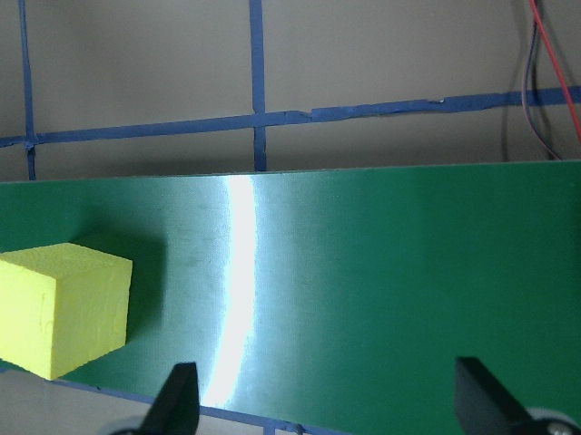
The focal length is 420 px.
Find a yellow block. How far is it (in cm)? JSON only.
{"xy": [59, 308], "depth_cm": 23.9}
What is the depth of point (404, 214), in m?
0.22
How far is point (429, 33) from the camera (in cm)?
27.0
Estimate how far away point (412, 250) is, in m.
0.22
